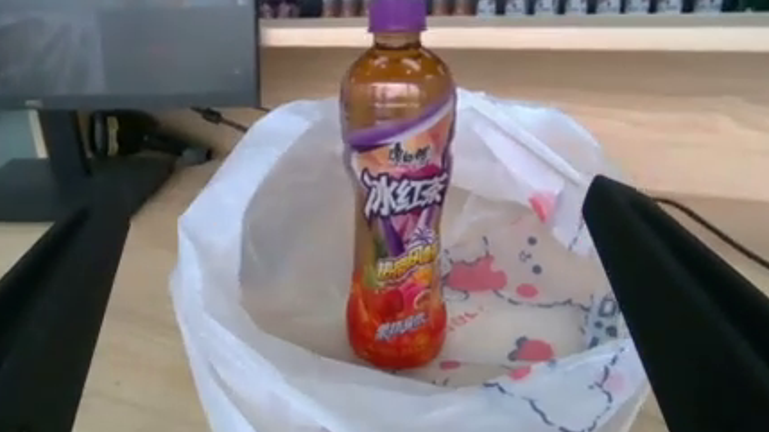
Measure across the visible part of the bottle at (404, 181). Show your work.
Physical span ≈ 5.3 cm
Endpoints: (354, 181), (449, 181)
Span in the image = 449 - 354 = 95 px
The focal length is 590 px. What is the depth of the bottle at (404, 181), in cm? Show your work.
Depth = focal length × physical span / span in the image = 590 × 5.3 / 95 = 32.9 cm
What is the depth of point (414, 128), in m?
0.31
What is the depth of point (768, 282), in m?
0.44
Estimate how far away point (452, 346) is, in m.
0.39
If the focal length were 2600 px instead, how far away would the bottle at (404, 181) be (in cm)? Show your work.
Depth = focal length × physical span / span in the image = 2600 × 5.3 / 95 = 145.1 cm
